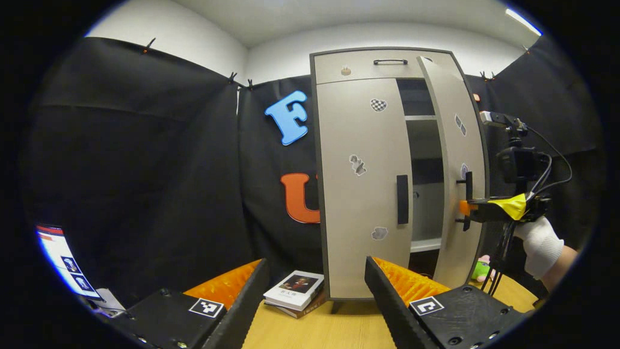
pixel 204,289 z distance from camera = 8.5 cm
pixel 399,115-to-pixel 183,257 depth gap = 15.5 cm
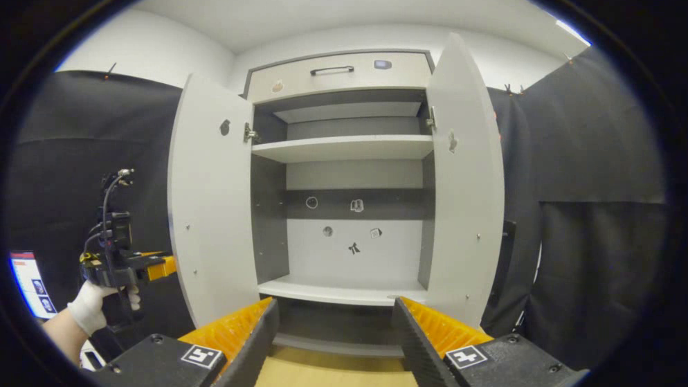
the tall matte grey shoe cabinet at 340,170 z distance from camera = 84.5 cm
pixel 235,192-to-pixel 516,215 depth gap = 42.8 cm
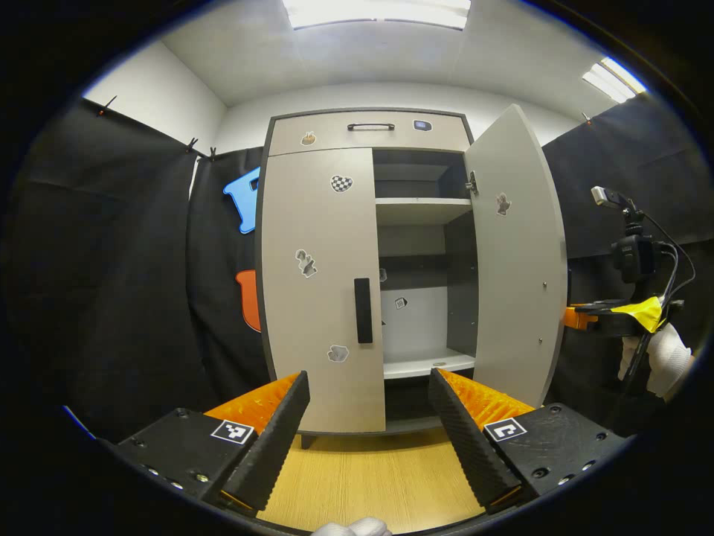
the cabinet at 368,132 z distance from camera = 48.1 cm
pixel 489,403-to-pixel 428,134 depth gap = 39.9 cm
